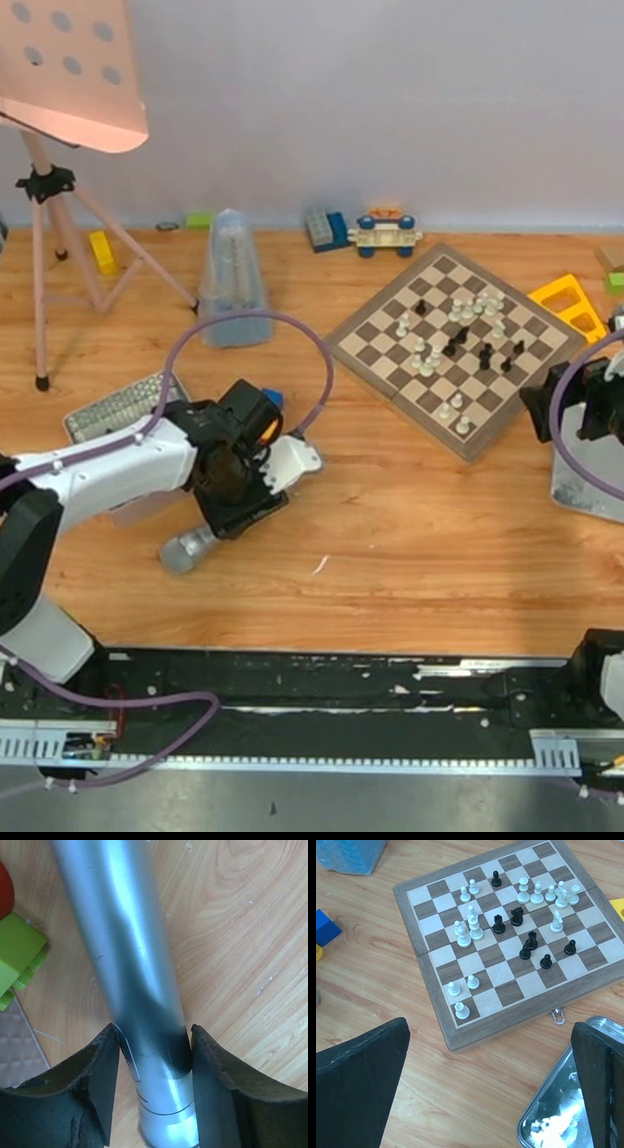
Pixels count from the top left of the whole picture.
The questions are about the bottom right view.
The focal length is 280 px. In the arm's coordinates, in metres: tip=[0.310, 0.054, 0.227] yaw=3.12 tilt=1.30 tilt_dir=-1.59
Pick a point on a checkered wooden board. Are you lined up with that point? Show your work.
Checkered wooden board: pixel (511, 992)
Going straight down, the gripper lands at: (502, 1076)
Gap right in the picture: about 0.013 m
Gap up in the picture: about 0.100 m
Picture right, in the arm's axes = (cos(yaw), sin(yaw)) = (cos(3.12), sin(3.12)) = (-1.000, 0.022)
Picture up, in the arm's axes = (-sin(yaw), cos(yaw)) = (-0.022, -1.000)
Move = gap right * picture right + gap up * picture up = 0.013 * (-1.000, 0.022) + 0.100 * (-0.022, -1.000) = (-0.015, -0.100) m
New position = tip + move = (0.310, 0.054) + (-0.015, -0.100) = (0.295, -0.046) m
Distance to move = sqrt((-0.015)^2 + (-0.100)^2) = 0.101 m
Lined up (within 0.02 m)? 0.101 >= 0.02, so no
